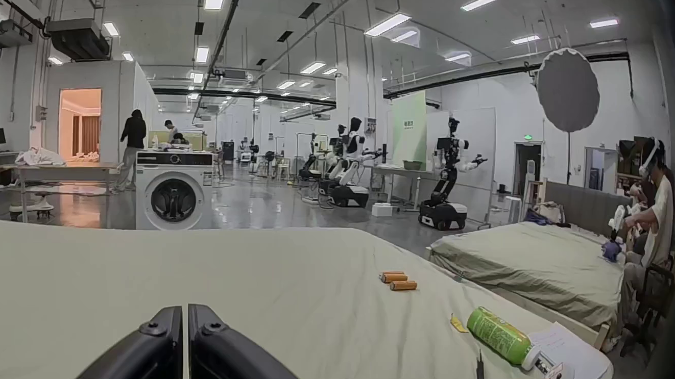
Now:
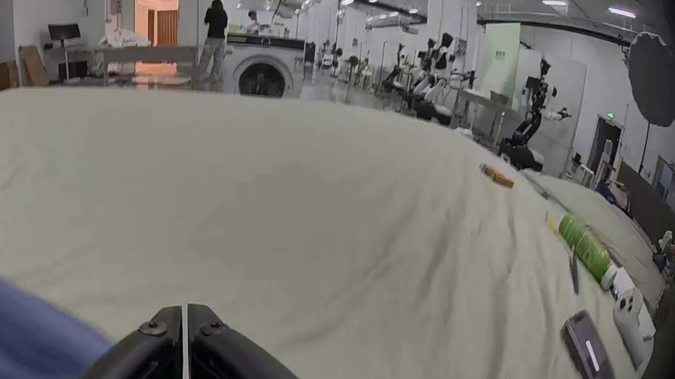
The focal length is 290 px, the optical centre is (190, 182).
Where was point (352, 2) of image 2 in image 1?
[265, 99]
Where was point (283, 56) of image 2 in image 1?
[192, 172]
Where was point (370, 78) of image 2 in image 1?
[288, 170]
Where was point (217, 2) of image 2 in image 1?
[136, 112]
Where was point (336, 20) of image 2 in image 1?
[252, 118]
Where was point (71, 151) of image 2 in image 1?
out of view
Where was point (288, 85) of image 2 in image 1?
[199, 199]
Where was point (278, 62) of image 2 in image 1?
[188, 177]
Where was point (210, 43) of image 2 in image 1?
[130, 153]
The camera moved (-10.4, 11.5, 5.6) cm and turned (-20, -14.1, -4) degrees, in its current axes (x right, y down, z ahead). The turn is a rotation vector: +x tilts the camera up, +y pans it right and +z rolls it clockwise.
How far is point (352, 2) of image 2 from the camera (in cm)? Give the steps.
Match in image 1: (265, 99)
Lens distortion: too large to triangulate
Depth ≈ 640.1 cm
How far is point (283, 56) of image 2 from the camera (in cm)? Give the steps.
Match in image 1: (192, 172)
Lens distortion: too large to triangulate
Depth ≈ 191.6 cm
